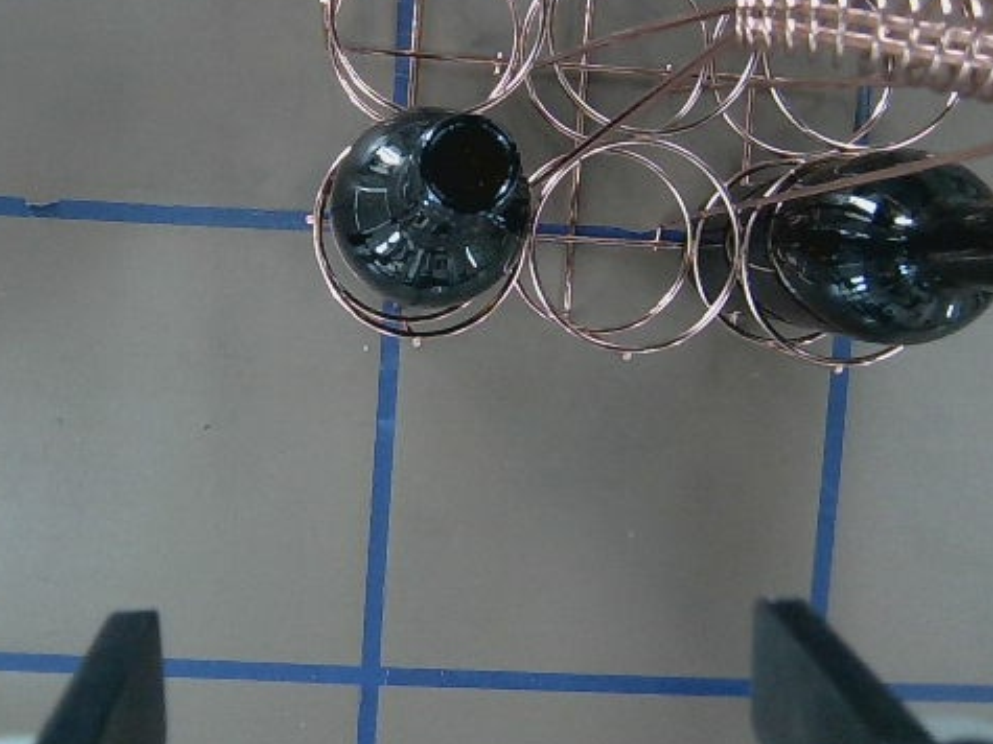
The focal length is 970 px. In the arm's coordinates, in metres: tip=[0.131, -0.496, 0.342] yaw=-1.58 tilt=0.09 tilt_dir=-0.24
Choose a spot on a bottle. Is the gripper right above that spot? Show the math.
Bottle: at (431, 201)
Going straight down, the gripper lands at: (392, 377)
Offset right in the picture ≈ 0.004 m
Offset up in the picture ≈ 0.076 m
Picture right, in the arm's axes = (cos(yaw), sin(yaw)) = (cos(-1.58), sin(-1.58)) = (-0.009, -1.000)
Picture up, in the arm's axes = (-sin(yaw), cos(yaw)) = (1.000, -0.009)
Move = offset right · picture right + offset up · picture up = 0.004 · (-0.009, -1.000) + 0.076 · (1.000, -0.009) = (0.076, -0.005) m
New position = tip + move = (0.131, -0.496) + (0.076, -0.005) = (0.207, -0.501) m
Length of the move = √(0.076² + (-0.005)²) = 0.076 m
Lined up (within 0.02 m)? 0.076 ≥ 0.02, so no
